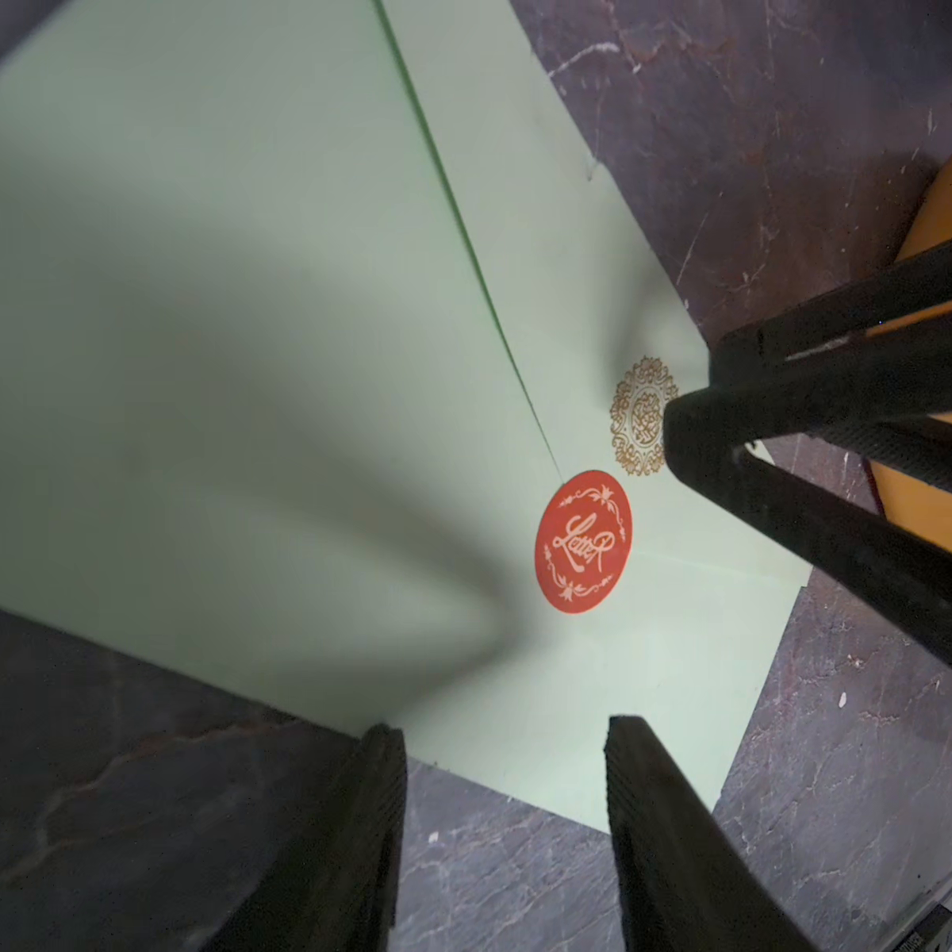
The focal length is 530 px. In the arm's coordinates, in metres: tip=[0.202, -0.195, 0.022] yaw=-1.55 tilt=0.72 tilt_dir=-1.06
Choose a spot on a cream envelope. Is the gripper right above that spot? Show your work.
Cream envelope: pixel (132, 385)
Spot straight below the gripper: (464, 720)
Offset right in the image ≈ -0.049 m
Offset up in the image ≈ 0.063 m
Image right, in the arm's axes = (cos(yaw), sin(yaw)) = (cos(-1.55), sin(-1.55)) = (0.021, -1.000)
Image up, in the arm's axes = (-sin(yaw), cos(yaw)) = (1.000, 0.021)
Move = offset right × image right + offset up × image up = -0.049 × (0.021, -1.000) + 0.063 × (1.000, 0.021) = (0.062, 0.050) m
New position = tip + move = (0.202, -0.195) + (0.062, 0.050) = (0.264, -0.145) m
Distance to move = √(0.062² + 0.050²) = 0.080 m
Lined up (within 0.02 m)? 0.080 ≥ 0.02, so no
